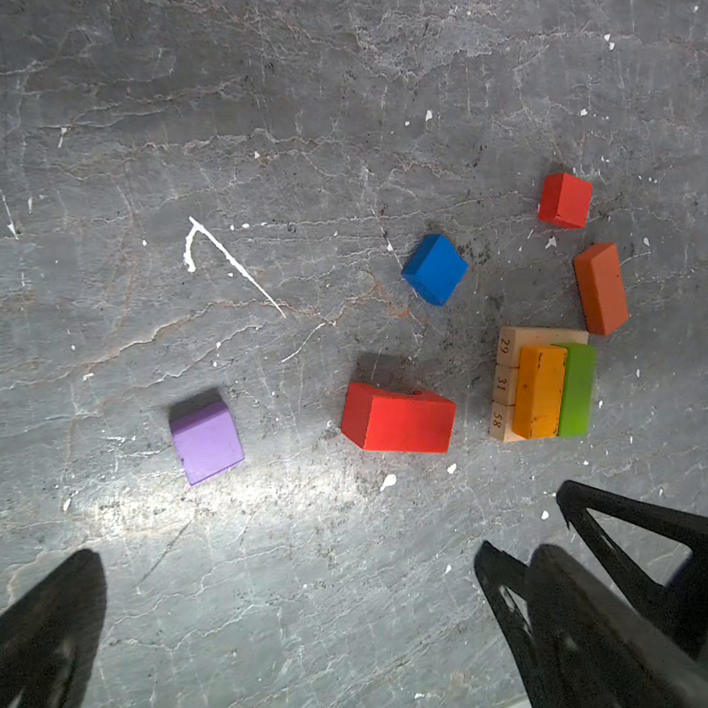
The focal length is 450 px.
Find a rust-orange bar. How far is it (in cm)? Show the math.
Position in the image: (602, 289)
Edges: (593, 245), (609, 334)
Size in pixels = sqrt((609 - 593)**2 + (334 - 245)**2) = 90 px
Actual size ~ 6.6 cm
Depth = focal length * actual size / size in pixels = 450 * 6.6 / 90 = 33.0 cm
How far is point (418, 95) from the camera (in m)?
0.269
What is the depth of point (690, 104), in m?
0.376
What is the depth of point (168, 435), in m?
0.235
